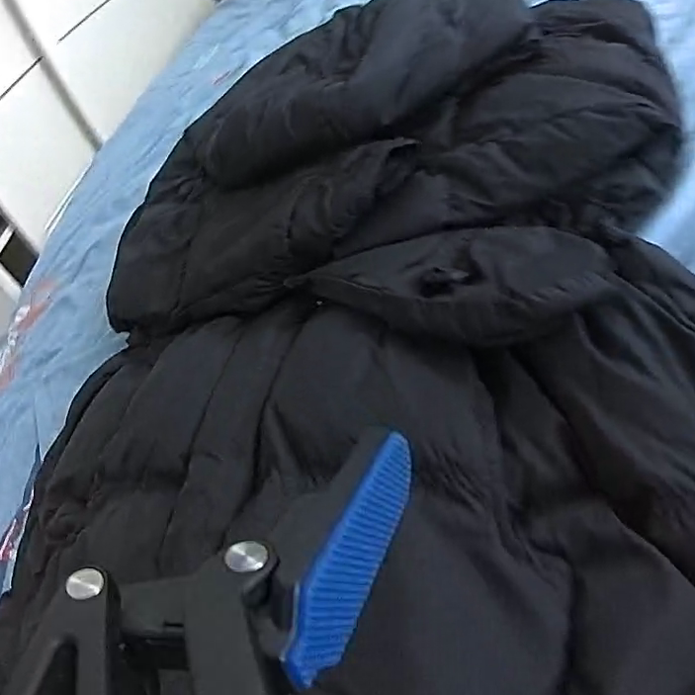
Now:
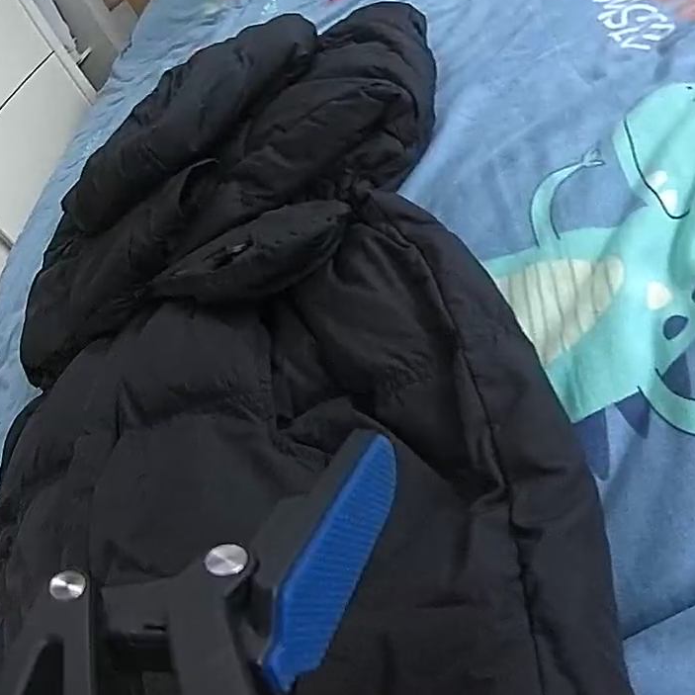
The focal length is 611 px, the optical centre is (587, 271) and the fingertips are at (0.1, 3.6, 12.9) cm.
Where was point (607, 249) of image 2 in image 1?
out of view
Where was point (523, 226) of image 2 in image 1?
out of view
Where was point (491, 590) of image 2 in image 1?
out of view
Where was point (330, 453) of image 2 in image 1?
[577, 567]
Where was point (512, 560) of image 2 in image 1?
out of view
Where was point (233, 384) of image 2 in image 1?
[451, 458]
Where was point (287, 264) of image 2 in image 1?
[540, 320]
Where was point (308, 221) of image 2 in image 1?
[577, 274]
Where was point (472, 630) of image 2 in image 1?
out of view
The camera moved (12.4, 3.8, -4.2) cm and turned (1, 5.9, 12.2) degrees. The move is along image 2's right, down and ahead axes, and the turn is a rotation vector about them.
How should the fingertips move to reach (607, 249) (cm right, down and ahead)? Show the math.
Match in image 1: out of view, so can't triangulate
Depth ≈ 33.3 cm
Right of the camera = (x - centre x) · depth / focal length = (607 - 587) · 33.3 / 611 = 1.1 cm
Down from the camera = (y - centre y) · depth / focal length = (249 - 271) · 33.3 / 611 = -1.2 cm
From the fingertips = (right, down, depth) - fingertips = (1.1, -1.2, 33.3) - (0.1, 3.6, 12.9) = (1.0, -4.8, 20.4) cm
Between the fingers? no
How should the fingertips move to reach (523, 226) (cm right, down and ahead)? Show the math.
Match in image 1: out of view, so can't triangulate
Depth ≈ 36.0 cm
Right of the camera = (x - centre x) · depth / focal length = (523 - 587) · 36.0 / 611 = -3.8 cm
Down from the camera = (y - centre y) · depth / focal length = (226 - 271) · 36.0 / 611 = -2.7 cm
From the fingertips = (right, down, depth) - fingertips = (-3.8, -2.7, 36.0) - (0.1, 3.6, 12.9) = (-3.9, -6.3, 23.1) cm
Between the fingers? no
